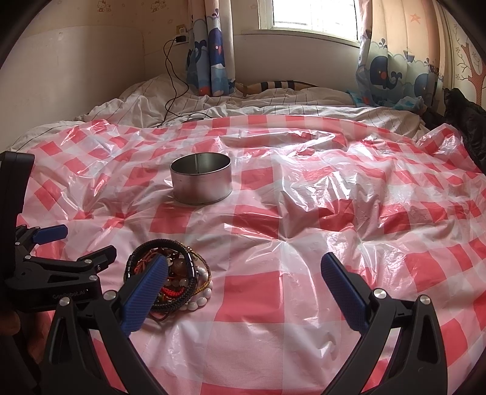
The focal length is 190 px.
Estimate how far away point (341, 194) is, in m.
0.240
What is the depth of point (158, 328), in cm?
12.6
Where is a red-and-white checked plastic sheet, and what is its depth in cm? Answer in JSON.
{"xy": [398, 209], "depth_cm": 21.9}
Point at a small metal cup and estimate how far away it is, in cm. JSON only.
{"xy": [201, 177], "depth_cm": 25.1}
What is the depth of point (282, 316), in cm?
12.5
